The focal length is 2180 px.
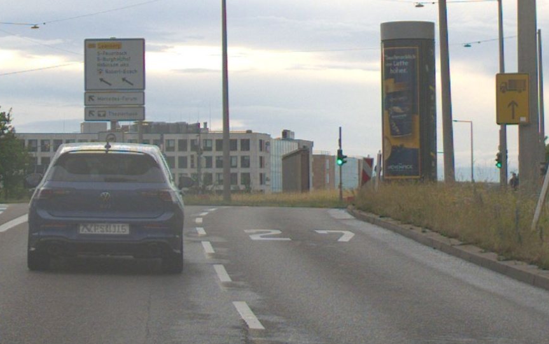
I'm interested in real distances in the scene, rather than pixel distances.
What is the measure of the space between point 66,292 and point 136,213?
11.4ft

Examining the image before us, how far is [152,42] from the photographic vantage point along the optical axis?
2974 inches

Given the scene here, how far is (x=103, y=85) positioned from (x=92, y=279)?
53.8m

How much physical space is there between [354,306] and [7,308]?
3.07 metres

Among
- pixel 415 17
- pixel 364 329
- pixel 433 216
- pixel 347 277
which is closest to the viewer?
pixel 364 329

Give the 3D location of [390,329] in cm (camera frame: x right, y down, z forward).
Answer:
(88, 118, 1661)

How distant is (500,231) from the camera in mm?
29510

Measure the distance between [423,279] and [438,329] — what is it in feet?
19.2

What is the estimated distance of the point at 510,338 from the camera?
16.0m

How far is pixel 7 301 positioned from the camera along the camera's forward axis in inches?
732

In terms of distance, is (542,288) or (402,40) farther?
(402,40)

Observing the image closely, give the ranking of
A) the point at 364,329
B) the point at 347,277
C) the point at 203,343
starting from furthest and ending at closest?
the point at 347,277 > the point at 364,329 > the point at 203,343

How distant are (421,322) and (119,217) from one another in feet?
21.7

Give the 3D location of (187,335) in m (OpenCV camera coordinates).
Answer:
(-0.62, 1.16, 15.65)

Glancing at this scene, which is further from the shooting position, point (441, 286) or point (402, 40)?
point (402, 40)

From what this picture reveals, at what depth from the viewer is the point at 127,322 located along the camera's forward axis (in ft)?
54.9

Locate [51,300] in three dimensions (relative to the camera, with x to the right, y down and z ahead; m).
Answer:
(-1.91, 1.10, 18.73)

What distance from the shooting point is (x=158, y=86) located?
75514 millimetres

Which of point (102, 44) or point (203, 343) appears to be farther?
point (102, 44)

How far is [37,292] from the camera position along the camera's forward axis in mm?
19443

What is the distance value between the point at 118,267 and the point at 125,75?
52.4 metres

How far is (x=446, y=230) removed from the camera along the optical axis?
32.1 m

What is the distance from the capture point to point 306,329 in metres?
16.4
